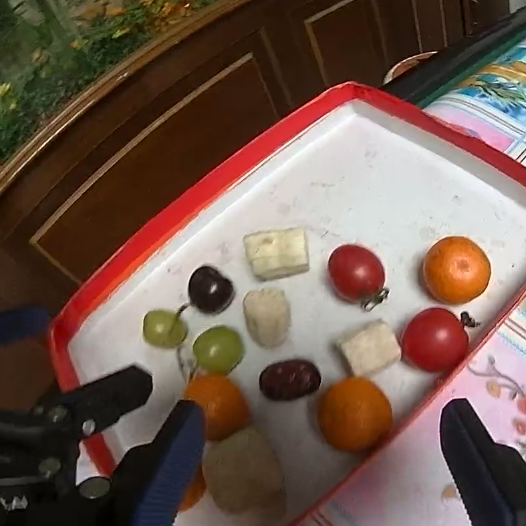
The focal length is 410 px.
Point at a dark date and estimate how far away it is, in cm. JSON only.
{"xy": [293, 379], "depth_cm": 20.2}
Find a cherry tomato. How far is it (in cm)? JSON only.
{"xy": [434, 342], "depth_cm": 18.7}
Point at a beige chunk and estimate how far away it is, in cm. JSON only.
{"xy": [241, 469], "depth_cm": 17.2}
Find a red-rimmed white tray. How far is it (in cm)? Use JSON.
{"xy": [359, 168], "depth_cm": 28.1}
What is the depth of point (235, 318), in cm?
24.4
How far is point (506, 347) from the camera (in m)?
0.204
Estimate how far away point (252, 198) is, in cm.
29.0
